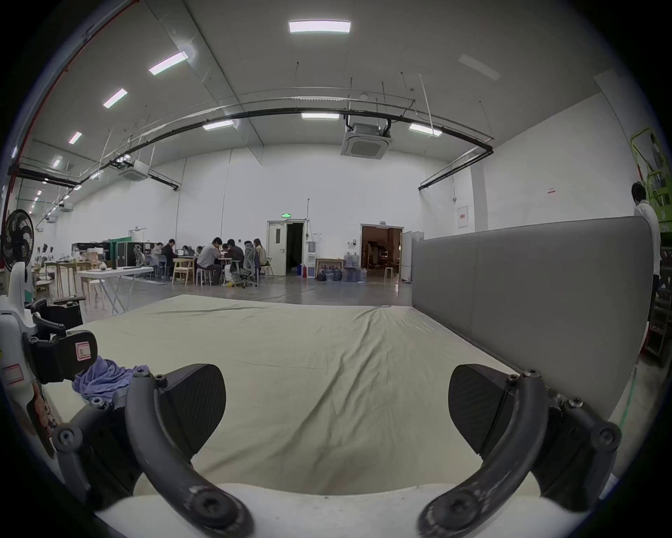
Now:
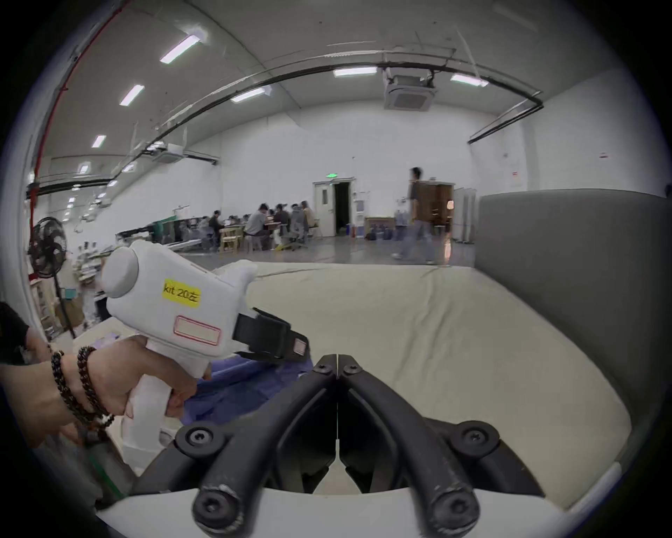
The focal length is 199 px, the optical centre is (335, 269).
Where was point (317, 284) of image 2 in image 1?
[259, 322]
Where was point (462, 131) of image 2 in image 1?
[414, 177]
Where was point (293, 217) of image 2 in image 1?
[246, 254]
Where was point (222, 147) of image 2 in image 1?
[184, 173]
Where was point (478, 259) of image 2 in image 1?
[414, 298]
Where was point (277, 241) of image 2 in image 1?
[228, 277]
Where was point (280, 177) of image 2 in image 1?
[236, 212]
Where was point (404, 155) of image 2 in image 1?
[357, 199]
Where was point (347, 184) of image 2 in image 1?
[300, 225]
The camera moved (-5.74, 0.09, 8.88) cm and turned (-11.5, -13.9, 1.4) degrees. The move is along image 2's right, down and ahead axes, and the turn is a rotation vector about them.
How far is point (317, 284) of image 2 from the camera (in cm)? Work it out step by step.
Match in image 1: (259, 322)
Lens distortion: small
Without the rotation = (259, 322) rotated by (11.5, 13.9, -1.4) degrees = (313, 280)
Parallax in x = 313 - 317 = -4 px, too small to triangulate
Depth ≈ 101.5 cm
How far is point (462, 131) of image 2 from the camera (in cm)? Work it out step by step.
Match in image 1: (414, 177)
Lens distortion: too large to triangulate
Depth ≈ 520.7 cm
